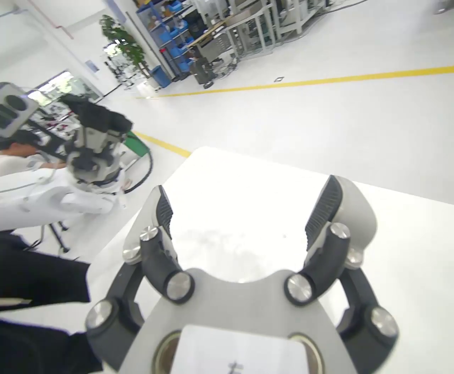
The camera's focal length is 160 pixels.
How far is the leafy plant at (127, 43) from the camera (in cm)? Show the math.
True size ≈ 53.9 cm
Endpoints: (121, 50), (134, 38)
Apparent size = √((134 - 121)² + (50 - 38)²) = 18 px
Distance = focal length · true size / apparent size = 160 · 53.9 / 18 = 479.1 cm
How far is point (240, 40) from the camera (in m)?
3.700
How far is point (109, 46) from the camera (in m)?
5.460
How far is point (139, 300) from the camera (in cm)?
37.7
